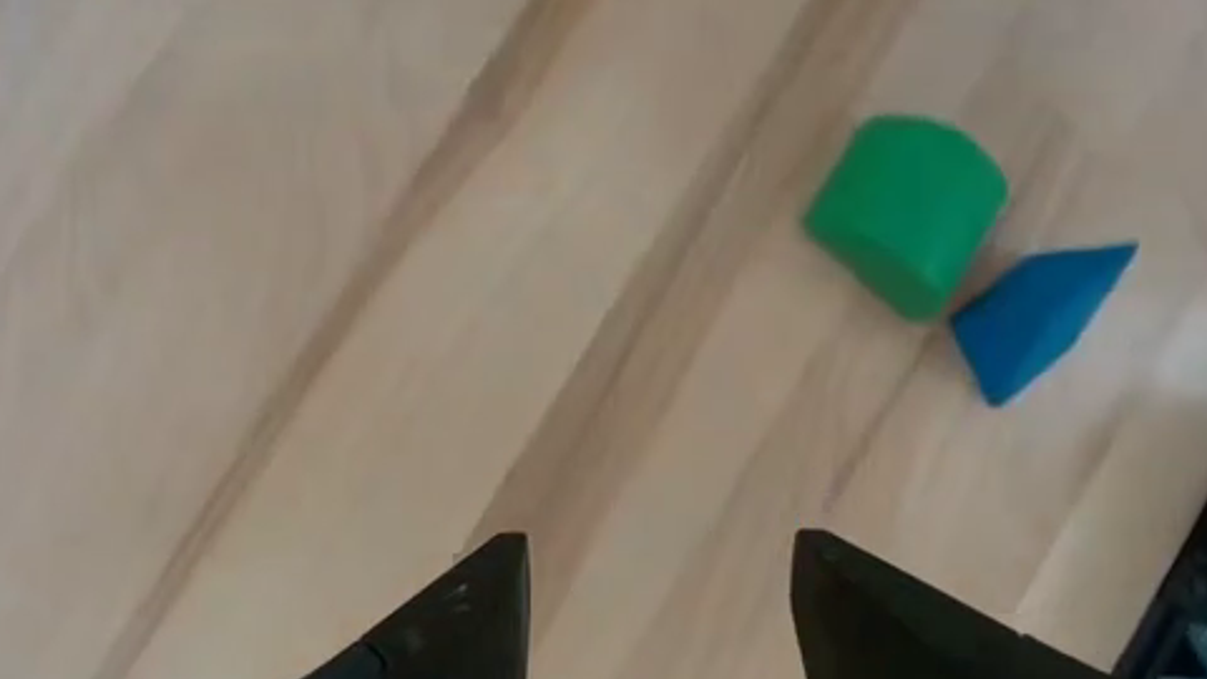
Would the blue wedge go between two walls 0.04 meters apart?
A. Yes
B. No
A

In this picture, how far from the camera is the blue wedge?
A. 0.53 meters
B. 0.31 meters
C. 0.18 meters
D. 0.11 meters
C

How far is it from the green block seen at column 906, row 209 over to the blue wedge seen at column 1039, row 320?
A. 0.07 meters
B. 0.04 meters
B

